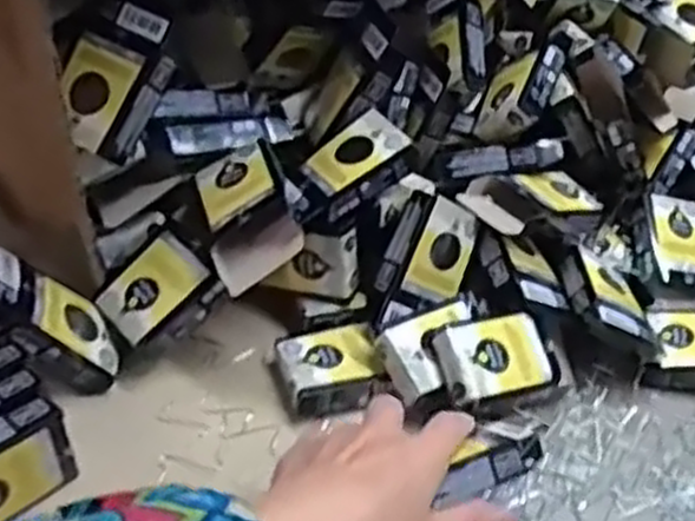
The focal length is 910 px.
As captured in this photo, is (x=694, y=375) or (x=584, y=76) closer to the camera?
(x=694, y=375)

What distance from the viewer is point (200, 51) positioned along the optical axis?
2.027 feet

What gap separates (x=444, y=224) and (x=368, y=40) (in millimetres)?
132

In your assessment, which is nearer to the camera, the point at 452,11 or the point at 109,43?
the point at 109,43

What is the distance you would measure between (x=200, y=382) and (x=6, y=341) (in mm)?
116

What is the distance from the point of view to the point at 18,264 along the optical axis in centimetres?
55.8

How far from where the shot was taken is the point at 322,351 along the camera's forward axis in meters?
0.570

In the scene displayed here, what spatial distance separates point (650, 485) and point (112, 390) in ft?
1.087

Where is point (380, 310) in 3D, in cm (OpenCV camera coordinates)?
(2.2, 3.2, 57.5)

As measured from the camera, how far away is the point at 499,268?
595 millimetres

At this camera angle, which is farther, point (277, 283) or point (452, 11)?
point (452, 11)

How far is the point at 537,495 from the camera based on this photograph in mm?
518

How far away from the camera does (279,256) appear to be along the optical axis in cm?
54.5

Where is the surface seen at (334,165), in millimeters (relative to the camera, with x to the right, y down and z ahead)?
(-6, -59, 581)

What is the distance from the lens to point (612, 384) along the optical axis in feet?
1.900

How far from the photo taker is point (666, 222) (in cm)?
64.3

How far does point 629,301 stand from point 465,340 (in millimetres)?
140

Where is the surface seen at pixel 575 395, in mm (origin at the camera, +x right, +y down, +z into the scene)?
(147, 87, 570)

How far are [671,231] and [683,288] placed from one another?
0.043 m

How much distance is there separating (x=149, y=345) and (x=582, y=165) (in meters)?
0.331

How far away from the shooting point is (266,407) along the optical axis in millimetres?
568
